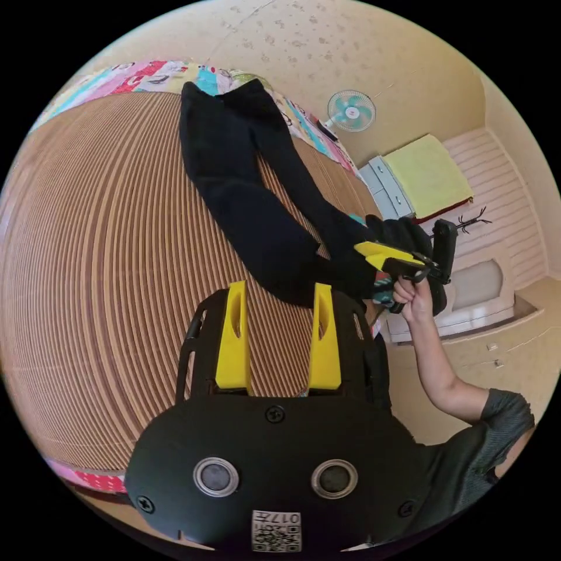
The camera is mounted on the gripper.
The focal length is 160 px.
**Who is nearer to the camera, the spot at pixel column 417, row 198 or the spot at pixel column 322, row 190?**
The spot at pixel column 322, row 190

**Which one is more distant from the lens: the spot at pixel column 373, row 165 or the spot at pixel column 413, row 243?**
The spot at pixel column 373, row 165

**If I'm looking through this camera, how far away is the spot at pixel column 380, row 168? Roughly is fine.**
Around 2.1 m

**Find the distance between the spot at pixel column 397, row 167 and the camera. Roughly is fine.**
Around 2.1 m

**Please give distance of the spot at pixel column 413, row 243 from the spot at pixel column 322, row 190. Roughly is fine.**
Around 0.5 m

